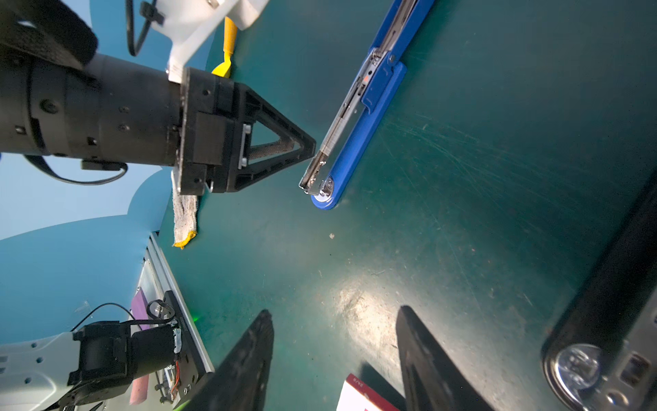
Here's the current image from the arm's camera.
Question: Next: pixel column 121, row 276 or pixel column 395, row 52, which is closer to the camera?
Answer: pixel column 395, row 52

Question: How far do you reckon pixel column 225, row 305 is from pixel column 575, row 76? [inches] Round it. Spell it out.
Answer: seventeen inches

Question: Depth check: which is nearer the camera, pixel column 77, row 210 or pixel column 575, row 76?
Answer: pixel column 575, row 76

